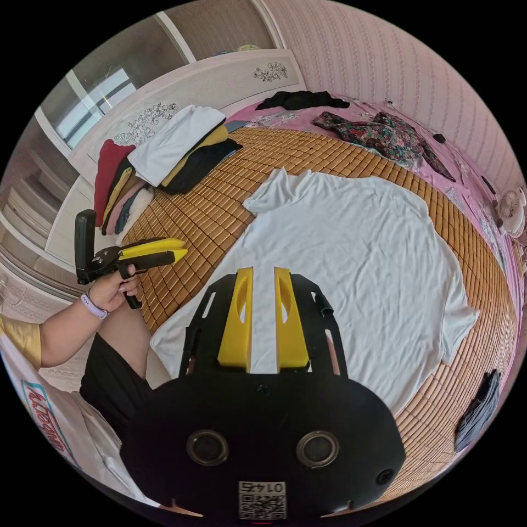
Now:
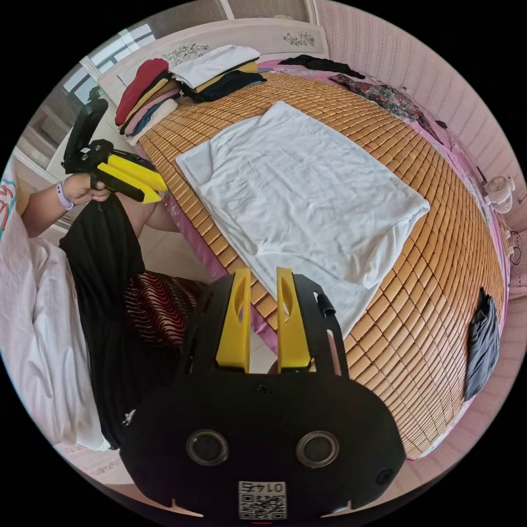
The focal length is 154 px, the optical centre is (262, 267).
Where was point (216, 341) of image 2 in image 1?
on the gripper
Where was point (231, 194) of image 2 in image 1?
hidden
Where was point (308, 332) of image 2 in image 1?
on the gripper
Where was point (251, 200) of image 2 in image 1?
hidden
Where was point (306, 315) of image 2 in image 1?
on the gripper
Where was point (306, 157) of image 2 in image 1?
hidden
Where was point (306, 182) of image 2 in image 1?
hidden
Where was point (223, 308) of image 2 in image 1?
on the gripper
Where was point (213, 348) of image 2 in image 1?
on the gripper
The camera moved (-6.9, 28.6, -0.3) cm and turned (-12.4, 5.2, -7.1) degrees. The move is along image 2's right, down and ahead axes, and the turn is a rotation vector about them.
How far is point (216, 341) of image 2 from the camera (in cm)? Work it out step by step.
In image 1: it moves with the camera, so can't triangulate
Depth by eye ≈ 6.5 cm
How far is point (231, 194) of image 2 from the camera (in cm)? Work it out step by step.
In image 1: hidden, so can't triangulate
Depth by eye ≈ 25.4 cm
